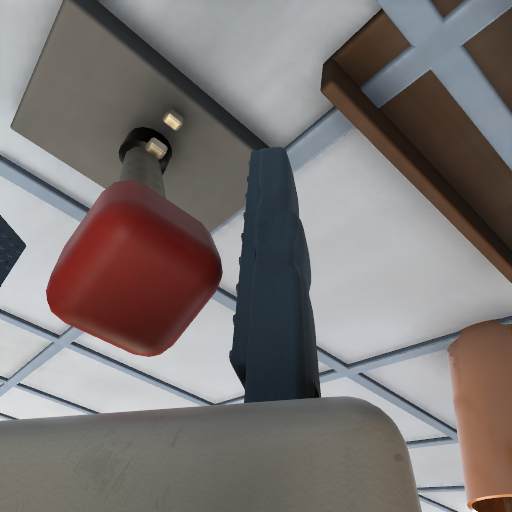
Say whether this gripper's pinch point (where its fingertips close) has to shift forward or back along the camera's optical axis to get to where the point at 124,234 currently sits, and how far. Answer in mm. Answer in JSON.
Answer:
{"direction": "back", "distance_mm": 49}

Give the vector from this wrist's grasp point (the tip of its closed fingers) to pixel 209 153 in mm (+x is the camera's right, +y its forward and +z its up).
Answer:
(-28, 105, 35)

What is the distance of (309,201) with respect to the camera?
0.903ft

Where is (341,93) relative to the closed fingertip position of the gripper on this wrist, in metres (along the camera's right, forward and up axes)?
(0.039, 0.053, 0.050)

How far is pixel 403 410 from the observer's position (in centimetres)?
52.1

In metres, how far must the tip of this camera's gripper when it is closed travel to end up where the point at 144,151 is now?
0.101

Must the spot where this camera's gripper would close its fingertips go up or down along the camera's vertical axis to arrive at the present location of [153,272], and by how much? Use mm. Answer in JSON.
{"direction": "down", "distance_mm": 29}

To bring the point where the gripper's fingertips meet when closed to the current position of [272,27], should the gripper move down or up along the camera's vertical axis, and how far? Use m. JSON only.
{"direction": "up", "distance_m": 0.084}

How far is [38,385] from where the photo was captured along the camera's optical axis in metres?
0.670

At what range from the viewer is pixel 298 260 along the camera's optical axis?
0.094 meters

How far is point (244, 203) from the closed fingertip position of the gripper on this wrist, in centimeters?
13.3

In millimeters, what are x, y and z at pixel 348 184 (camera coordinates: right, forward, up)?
(59, 259, 46)

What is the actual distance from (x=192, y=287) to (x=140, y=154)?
13.1 centimetres

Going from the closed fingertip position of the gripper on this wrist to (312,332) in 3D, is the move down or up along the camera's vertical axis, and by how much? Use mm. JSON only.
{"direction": "down", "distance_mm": 41}

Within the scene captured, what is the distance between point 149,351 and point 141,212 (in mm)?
34

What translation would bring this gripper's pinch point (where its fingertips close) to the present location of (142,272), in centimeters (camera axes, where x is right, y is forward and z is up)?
(-2.5, -4.6, -2.9)

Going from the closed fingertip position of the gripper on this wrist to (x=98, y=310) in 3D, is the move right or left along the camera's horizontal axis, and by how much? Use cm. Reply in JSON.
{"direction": "left", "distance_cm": 3.5}

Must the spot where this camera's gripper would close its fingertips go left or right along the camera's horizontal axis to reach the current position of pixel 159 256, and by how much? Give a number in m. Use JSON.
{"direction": "left", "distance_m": 0.021}

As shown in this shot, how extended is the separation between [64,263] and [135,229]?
0.018 m

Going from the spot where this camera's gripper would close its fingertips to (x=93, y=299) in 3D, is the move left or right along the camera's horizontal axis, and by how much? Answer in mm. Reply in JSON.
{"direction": "left", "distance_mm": 36}
